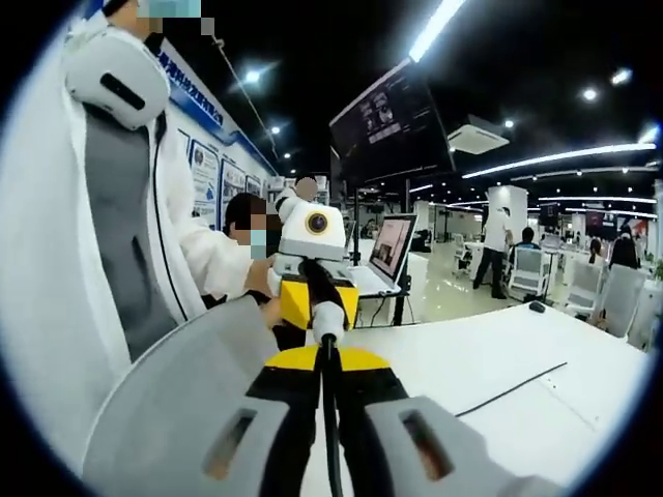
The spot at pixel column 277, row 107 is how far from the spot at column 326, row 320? About 356 centimetres.
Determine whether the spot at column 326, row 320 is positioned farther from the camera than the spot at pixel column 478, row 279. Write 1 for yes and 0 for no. 0
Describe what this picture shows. A fisheye view from a gripper with grey, black and yellow parts shows a white table, a laptop, a large hanging screen and people in a bright open office with a dark ceiling.
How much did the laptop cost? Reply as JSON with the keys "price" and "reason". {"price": null, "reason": "The photo doesn't show what the laptop cost, so I can't tell."}
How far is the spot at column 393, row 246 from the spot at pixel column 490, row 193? About 603 centimetres.
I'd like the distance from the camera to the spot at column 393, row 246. About 74 centimetres.
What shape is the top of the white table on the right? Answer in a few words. Flat with straight edges
